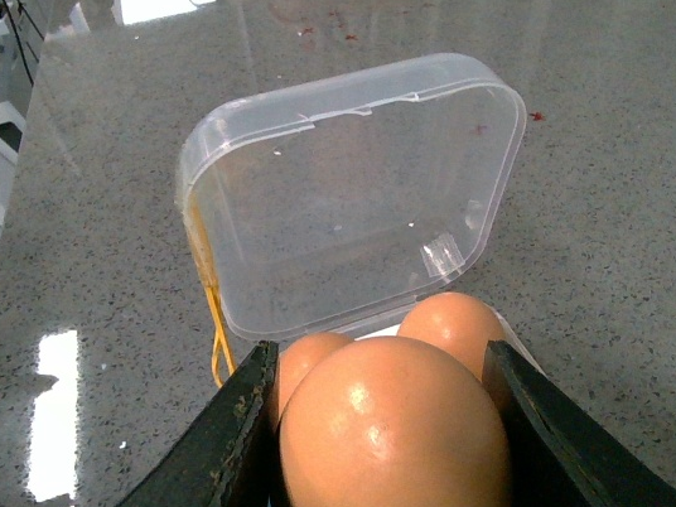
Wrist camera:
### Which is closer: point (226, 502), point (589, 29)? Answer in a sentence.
Of point (226, 502) and point (589, 29), the camera is closer to point (226, 502).

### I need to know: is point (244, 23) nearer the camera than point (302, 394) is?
no

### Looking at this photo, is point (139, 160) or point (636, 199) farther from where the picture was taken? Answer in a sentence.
Given point (139, 160) and point (636, 199), the farther one from the lens is point (139, 160).

